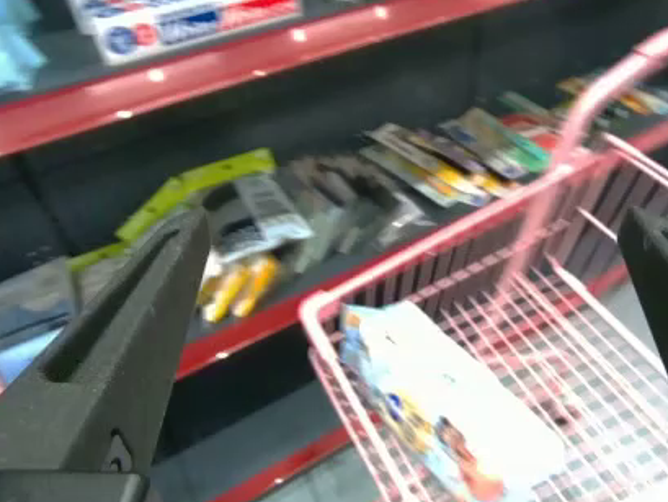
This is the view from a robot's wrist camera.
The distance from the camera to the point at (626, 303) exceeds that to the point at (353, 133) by 25cm.
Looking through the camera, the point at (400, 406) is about 52cm away.
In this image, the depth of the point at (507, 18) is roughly 112cm.
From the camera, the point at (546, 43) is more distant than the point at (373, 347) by 68cm.
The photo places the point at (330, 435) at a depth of 112cm.
